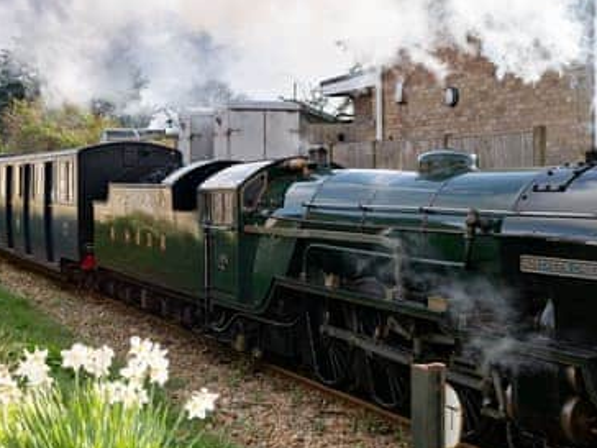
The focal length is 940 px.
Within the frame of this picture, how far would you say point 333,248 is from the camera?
837 centimetres

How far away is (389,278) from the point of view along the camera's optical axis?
765 centimetres

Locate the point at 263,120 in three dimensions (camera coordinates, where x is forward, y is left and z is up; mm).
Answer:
(23402, 882, 2592)

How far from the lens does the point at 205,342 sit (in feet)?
38.2

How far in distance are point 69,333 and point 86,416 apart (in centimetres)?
762

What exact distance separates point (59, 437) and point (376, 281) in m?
4.23

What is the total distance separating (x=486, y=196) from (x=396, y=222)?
3.55 feet

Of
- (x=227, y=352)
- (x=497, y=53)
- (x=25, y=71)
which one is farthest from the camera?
(x=25, y=71)

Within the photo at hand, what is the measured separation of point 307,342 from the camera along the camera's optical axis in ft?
30.4

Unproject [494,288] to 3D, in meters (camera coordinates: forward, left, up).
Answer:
(6.42, -1.34, -0.44)

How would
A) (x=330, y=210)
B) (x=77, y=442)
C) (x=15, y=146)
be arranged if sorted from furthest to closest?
(x=15, y=146) > (x=330, y=210) > (x=77, y=442)

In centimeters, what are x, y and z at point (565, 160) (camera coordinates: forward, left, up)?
(1164, -334, 80)

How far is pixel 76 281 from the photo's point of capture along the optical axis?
55.0ft

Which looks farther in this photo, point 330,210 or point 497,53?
point 497,53

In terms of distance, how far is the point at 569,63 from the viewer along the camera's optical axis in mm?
11879

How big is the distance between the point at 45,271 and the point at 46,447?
1557 centimetres

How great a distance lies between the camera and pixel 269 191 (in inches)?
386

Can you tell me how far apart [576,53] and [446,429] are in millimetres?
9005

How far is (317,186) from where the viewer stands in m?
9.04

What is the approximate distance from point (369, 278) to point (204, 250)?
324cm

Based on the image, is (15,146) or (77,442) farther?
(15,146)

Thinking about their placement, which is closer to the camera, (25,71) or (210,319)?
(210,319)

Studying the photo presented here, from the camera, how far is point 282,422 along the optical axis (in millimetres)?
8040
